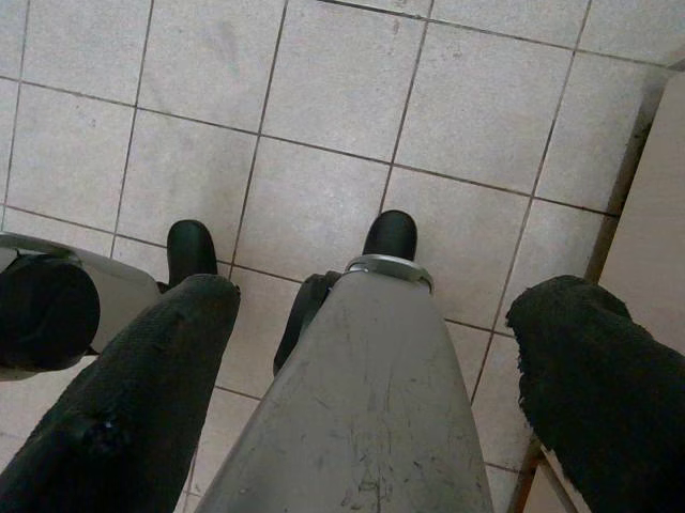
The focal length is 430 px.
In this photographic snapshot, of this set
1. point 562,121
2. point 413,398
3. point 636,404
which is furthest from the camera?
point 562,121

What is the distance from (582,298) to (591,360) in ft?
0.04

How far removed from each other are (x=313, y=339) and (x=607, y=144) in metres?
0.55

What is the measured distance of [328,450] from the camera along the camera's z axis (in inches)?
4.48

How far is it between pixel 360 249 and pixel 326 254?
0.158 feet

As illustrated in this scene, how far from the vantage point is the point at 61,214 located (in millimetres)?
665

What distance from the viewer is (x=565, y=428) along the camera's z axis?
3.11 inches

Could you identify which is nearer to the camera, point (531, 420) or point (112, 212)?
point (531, 420)

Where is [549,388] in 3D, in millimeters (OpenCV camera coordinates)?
(40, 27, 83)

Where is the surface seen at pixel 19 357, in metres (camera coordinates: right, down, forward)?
(-0.220, 0.073, 0.294)

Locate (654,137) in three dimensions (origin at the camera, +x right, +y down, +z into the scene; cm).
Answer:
(33.5, -12.2, 46.6)

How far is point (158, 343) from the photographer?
0.07m

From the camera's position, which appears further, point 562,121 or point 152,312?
point 562,121

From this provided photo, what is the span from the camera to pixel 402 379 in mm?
147

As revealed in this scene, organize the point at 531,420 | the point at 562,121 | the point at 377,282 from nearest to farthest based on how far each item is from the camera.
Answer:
1. the point at 531,420
2. the point at 377,282
3. the point at 562,121

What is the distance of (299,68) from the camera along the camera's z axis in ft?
1.94

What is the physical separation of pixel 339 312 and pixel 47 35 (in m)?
0.70

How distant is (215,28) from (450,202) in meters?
0.40

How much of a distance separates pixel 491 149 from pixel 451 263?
16.1 centimetres

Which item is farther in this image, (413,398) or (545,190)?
(545,190)

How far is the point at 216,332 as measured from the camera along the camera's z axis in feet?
0.30

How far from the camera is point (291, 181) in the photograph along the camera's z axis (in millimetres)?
614

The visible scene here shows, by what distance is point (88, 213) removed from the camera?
0.66m
